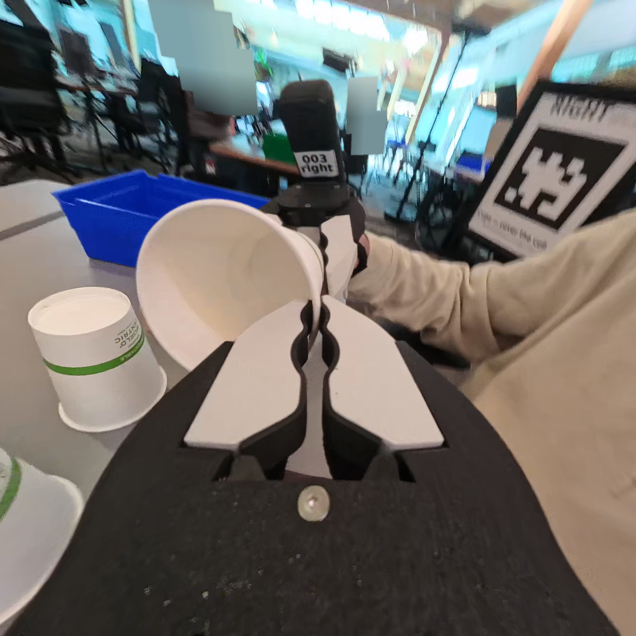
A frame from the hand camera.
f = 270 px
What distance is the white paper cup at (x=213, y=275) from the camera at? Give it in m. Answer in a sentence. From the viewpoint of this photo, the white paper cup at (x=213, y=275) is 0.150m away.
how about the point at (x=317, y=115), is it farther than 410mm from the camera no
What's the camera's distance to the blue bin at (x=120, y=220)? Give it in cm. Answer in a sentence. The blue bin at (x=120, y=220) has a depth from the camera of 38.7cm.
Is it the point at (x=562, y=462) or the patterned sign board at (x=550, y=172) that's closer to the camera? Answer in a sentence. Of the patterned sign board at (x=550, y=172) and the point at (x=562, y=462), the one nearer the lens is the point at (x=562, y=462).
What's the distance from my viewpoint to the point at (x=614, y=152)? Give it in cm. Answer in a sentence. The point at (x=614, y=152) is at a depth of 44.0cm.
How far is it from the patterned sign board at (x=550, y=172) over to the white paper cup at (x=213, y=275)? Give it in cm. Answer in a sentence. The direct distance between the patterned sign board at (x=550, y=172) and the white paper cup at (x=213, y=275) works out to 67.5cm.
